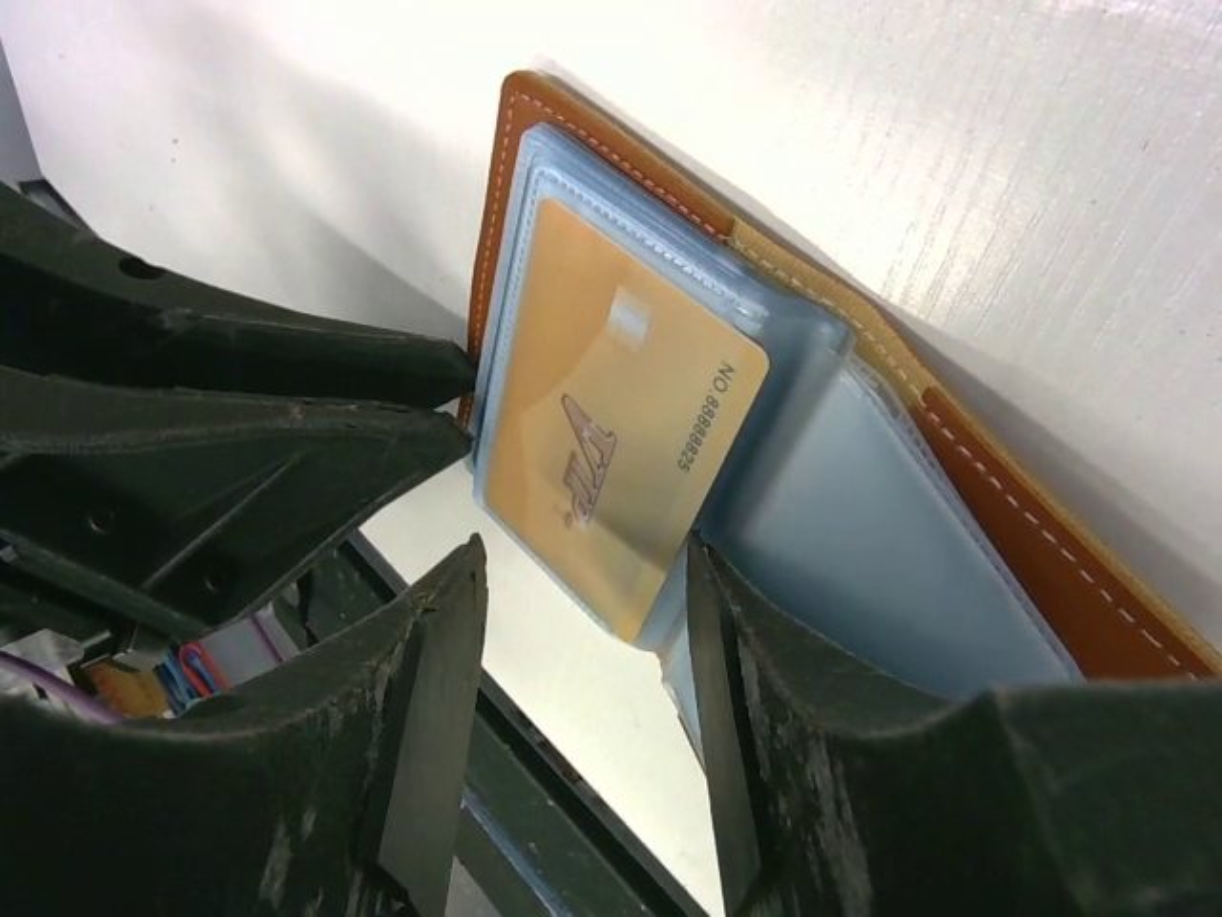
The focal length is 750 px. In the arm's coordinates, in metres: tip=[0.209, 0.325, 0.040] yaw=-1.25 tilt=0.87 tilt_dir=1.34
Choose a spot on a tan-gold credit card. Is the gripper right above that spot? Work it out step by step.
Tan-gold credit card: at (631, 390)
Spot straight below the gripper: (628, 537)
Offset right in the picture ≈ 0.002 m
Offset up in the picture ≈ 0.034 m
Picture right, in the arm's axes = (cos(yaw), sin(yaw)) = (cos(-1.25), sin(-1.25)) = (0.315, -0.949)
Picture up, in the arm's axes = (-sin(yaw), cos(yaw)) = (0.949, 0.315)
Move = offset right · picture right + offset up · picture up = 0.002 · (0.315, -0.949) + 0.034 · (0.949, 0.315) = (0.033, 0.009) m
Target = tip + move = (0.209, 0.325) + (0.033, 0.009) = (0.242, 0.334) m
Distance to move = √(0.033² + 0.009²) = 0.034 m
Lined up (within 0.02 m)? 0.034 ≥ 0.02, so no
